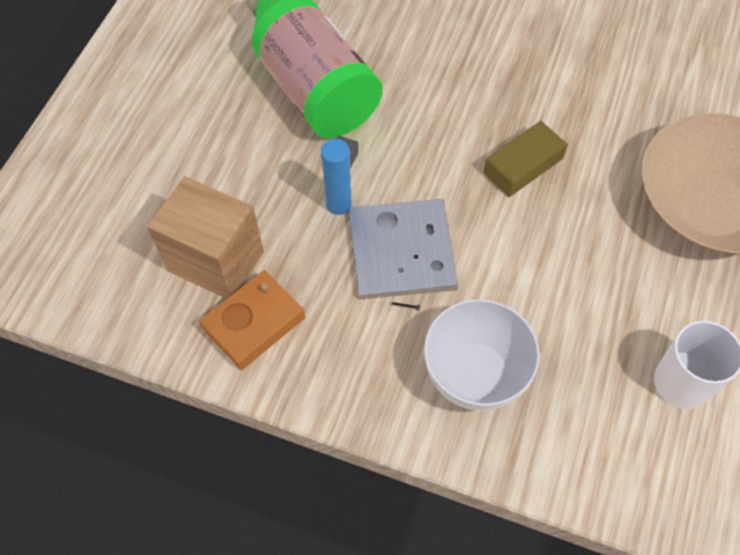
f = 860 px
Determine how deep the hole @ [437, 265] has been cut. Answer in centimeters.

0.6 centimetres.

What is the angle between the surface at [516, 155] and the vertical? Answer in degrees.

90°.

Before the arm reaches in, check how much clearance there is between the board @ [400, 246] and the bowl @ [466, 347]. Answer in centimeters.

3.7 centimetres.

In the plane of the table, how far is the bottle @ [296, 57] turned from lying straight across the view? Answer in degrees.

57°.

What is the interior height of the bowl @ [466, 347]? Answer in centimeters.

3.9 centimetres.

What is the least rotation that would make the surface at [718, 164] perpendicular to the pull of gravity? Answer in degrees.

37°.

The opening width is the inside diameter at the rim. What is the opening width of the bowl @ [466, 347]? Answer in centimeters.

7.9 centimetres.

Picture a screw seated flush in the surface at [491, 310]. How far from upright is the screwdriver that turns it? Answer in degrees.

82°.

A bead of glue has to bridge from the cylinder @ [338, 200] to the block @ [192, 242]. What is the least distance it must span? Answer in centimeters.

6.5 centimetres.

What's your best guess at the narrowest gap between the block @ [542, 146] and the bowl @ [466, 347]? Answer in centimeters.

12.2 centimetres.

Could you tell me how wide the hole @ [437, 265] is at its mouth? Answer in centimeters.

1.0 centimetres.

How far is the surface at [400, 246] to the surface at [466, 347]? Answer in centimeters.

9.9 centimetres.

